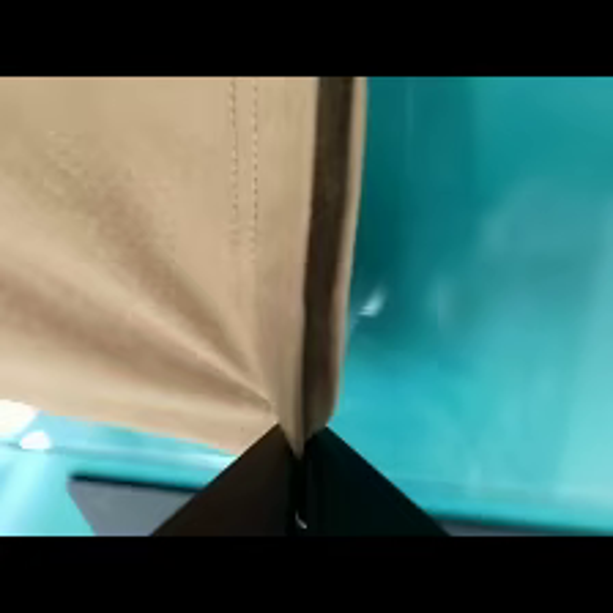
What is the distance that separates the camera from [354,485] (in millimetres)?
121

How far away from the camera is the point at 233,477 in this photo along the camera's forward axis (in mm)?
126

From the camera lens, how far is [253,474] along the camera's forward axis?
0.418 ft

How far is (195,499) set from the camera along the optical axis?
0.385 ft

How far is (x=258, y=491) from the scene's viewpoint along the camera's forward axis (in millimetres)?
120

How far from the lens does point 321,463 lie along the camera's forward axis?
13.4 centimetres

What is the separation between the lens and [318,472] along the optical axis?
13.1cm

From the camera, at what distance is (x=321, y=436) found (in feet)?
0.48
